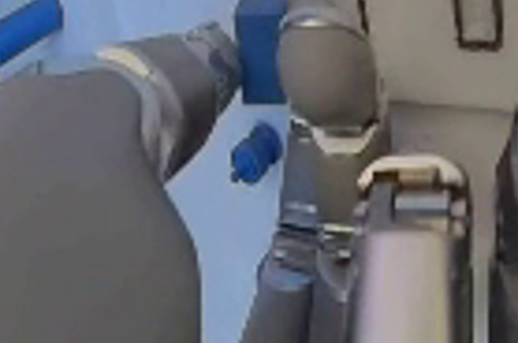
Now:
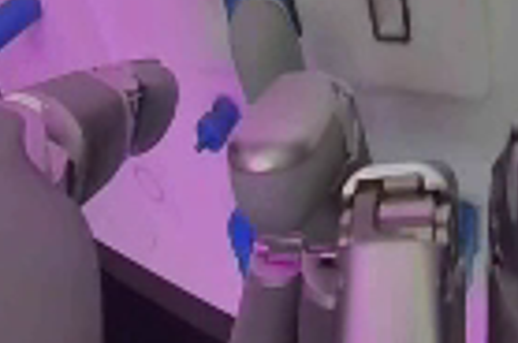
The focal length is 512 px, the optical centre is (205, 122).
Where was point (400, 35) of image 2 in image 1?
[489, 40]
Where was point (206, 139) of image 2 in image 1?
[242, 169]
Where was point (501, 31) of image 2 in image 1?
out of view
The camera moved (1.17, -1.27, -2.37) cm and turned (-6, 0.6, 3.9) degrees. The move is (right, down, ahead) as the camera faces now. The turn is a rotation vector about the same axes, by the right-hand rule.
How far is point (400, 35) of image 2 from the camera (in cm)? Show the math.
In image 1: (489, 40)
Lens distortion: too large to triangulate
Depth ≈ 13.4 cm
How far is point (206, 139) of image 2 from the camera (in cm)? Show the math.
In image 1: (242, 169)
Lens distortion: too large to triangulate
Depth ≈ 20.8 cm
